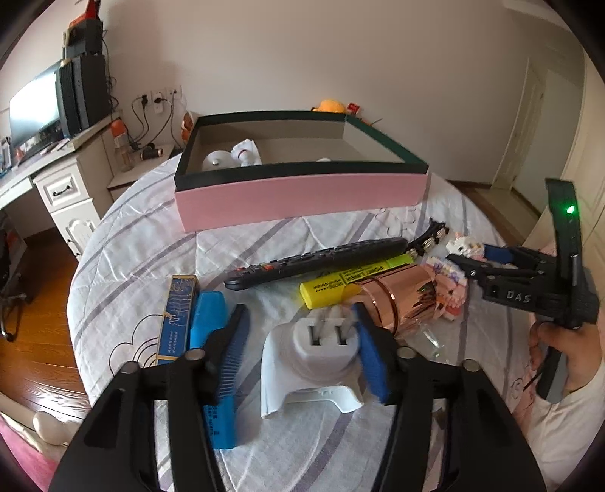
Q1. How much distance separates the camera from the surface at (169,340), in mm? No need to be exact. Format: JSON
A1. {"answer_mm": 120}

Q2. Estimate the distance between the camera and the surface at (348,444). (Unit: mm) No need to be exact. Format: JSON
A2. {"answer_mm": 92}

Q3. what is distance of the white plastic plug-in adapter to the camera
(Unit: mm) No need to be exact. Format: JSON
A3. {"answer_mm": 89}

